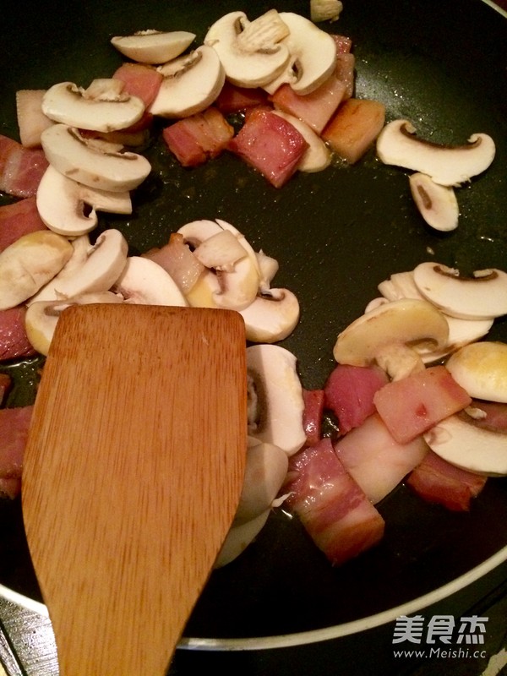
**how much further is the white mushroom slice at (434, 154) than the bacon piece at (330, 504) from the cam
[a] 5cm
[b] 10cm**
a

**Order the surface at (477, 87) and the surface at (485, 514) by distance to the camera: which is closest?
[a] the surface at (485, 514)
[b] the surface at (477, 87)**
a

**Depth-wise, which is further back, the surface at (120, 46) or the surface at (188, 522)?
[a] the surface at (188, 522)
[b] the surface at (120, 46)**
b

